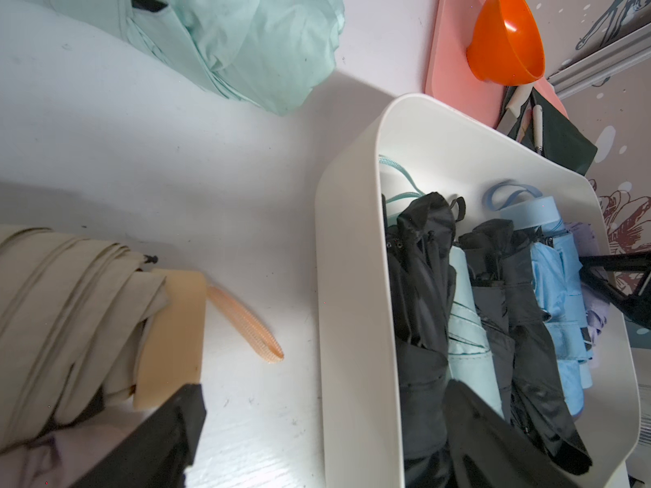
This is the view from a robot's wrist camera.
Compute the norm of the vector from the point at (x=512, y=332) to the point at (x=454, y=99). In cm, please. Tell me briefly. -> Around 25.2 centimetres, point to point.
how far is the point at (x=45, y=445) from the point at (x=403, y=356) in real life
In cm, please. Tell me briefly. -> 13.4 centimetres or so.
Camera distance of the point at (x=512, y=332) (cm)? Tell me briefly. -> Depth: 22.0 centimetres.
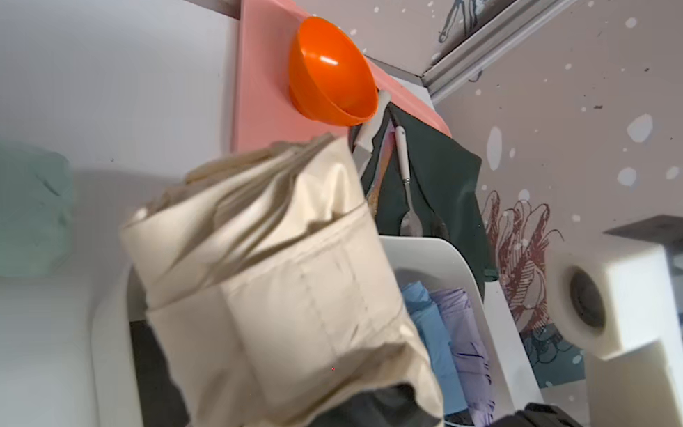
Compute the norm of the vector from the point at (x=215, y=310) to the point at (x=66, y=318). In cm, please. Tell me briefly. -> Around 22.7 centimetres, point to point.
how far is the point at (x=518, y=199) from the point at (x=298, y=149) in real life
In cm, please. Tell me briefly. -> 72.2 centimetres or so.
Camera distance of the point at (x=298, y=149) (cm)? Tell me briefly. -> Depth: 11.3 centimetres.
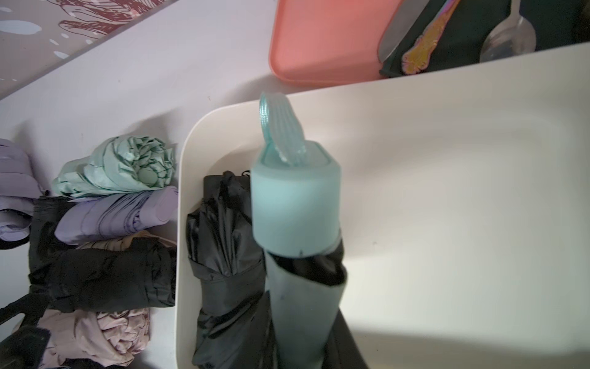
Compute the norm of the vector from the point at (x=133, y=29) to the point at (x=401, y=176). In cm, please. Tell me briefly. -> Around 47.9 centimetres, point to point.
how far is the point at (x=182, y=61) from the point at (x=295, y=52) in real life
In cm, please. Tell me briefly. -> 18.5 centimetres or so.
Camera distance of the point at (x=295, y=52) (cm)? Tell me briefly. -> Depth: 26.2 centimetres.
